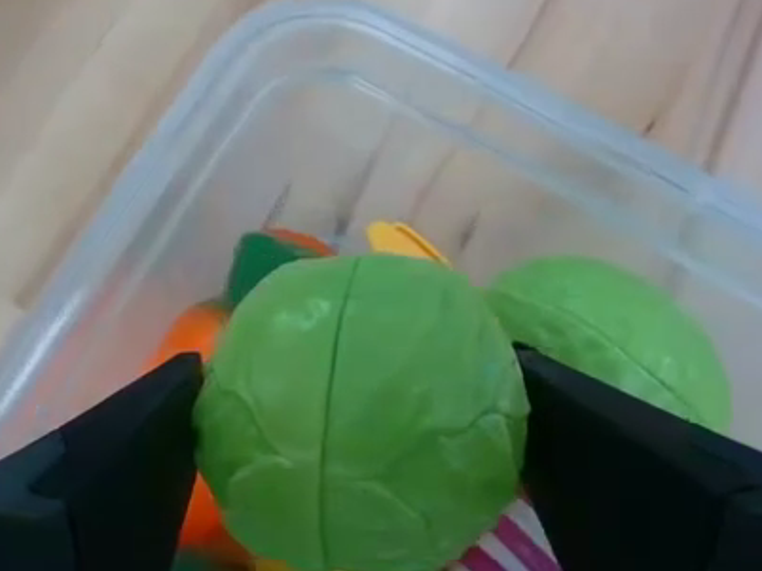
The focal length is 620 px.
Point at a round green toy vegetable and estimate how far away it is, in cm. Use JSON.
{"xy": [579, 308], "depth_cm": 12.1}
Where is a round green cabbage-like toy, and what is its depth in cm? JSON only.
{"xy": [359, 412], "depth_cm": 7.8}
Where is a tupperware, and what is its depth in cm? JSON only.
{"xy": [338, 128], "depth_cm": 19.3}
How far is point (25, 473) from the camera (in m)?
0.064
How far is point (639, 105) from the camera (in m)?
0.201
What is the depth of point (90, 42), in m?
0.195
